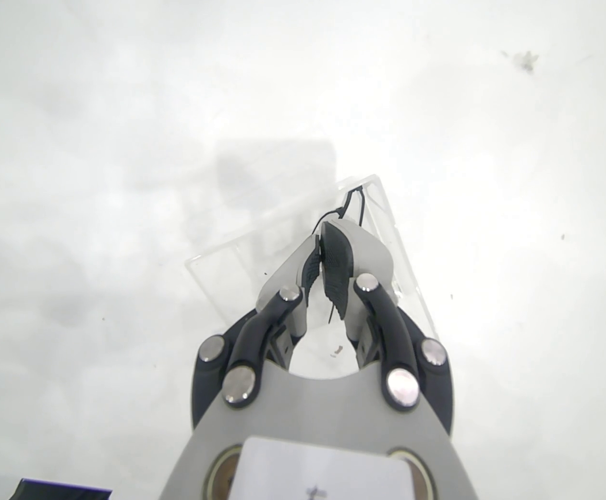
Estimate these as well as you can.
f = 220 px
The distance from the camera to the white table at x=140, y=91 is 11.7 cm.
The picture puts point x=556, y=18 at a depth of 8.6 cm.
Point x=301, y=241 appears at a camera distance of 13.7 cm.
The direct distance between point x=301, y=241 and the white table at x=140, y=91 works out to 11.8 cm.
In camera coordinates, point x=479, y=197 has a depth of 11.9 cm.
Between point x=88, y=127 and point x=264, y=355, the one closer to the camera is point x=264, y=355.
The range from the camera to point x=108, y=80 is 11.6 cm.
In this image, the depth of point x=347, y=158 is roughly 11.9 cm.
